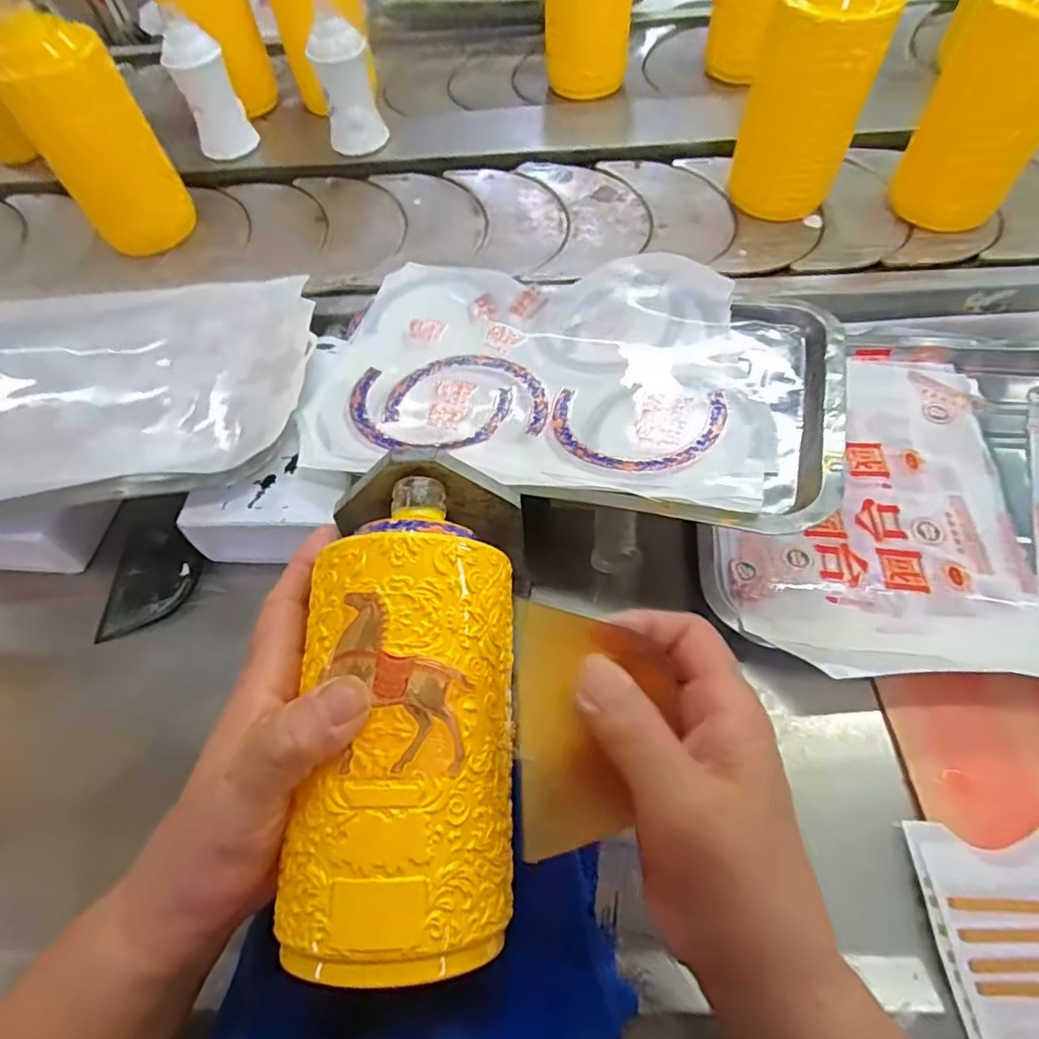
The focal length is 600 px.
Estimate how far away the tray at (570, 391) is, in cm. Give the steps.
Endpoints: (326, 373), (846, 446)
Real size ≈ 35.7 cm
Size in pixels = √((846 − 326)² + (446 − 373)²) = 525 px
Depth = focal length × real size / size in pixels = 600 × 35.7 / 525 = 40.8 cm
